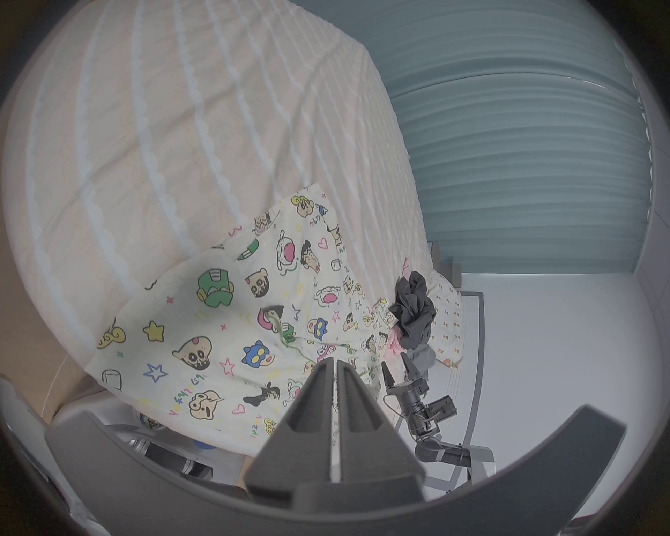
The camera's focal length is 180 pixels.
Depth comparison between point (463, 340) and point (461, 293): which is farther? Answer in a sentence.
Of point (463, 340) and point (461, 293), the one with the larger depth is point (461, 293).

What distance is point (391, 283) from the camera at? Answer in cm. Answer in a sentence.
Along the camera's viewing axis, point (391, 283) is 65.2 cm out.

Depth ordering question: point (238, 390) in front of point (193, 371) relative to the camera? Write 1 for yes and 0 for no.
0

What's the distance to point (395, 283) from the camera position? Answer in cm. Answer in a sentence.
In camera coordinates, point (395, 283) has a depth of 69.2 cm.

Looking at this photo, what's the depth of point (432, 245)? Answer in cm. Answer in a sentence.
Point (432, 245) lies at roughly 164.2 cm from the camera.

